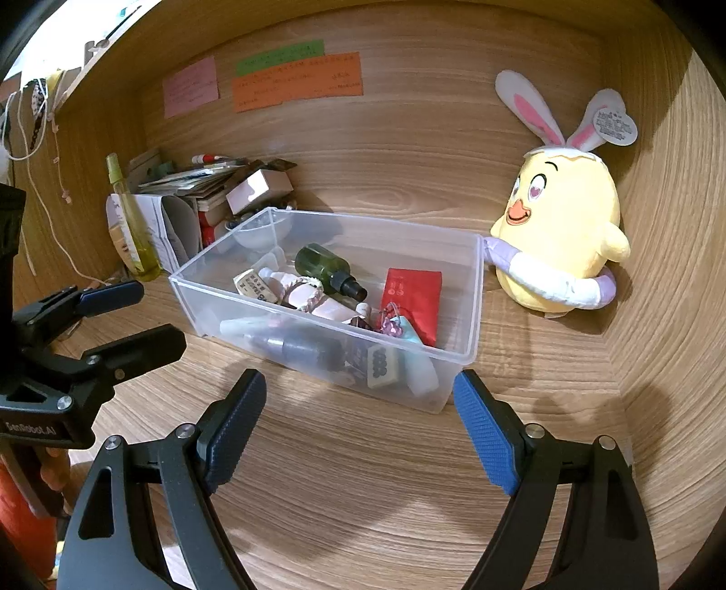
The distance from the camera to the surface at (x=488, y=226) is 0.352 m.
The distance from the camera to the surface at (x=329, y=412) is 0.200 m.
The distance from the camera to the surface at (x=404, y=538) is 0.122 m.
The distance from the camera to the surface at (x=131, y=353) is 0.089 m.
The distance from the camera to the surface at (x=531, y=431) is 0.069 m.
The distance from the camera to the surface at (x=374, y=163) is 0.349 m.
